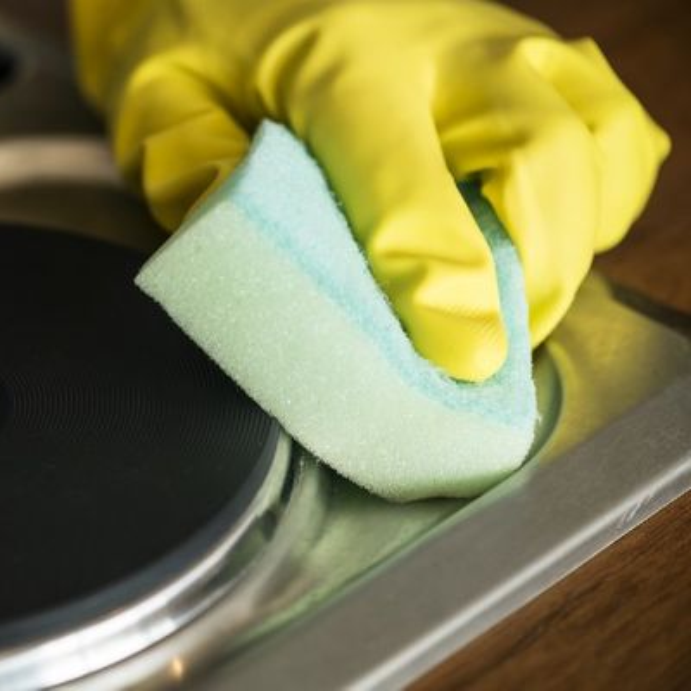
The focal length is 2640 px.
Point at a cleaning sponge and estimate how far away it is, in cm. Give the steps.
Location: (337, 334)
Edge pixels: (196, 209), (503, 475)
Size in pixels = √((503 − 196)² + (475 − 209)²) = 406 px
Real size ≈ 8.6 cm
Depth = focal length × real size ÷ size in pixels = 2640 × 8.6 ÷ 406 = 55.9 cm
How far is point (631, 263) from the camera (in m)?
0.675
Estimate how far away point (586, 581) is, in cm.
56.3
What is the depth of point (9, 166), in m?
0.724
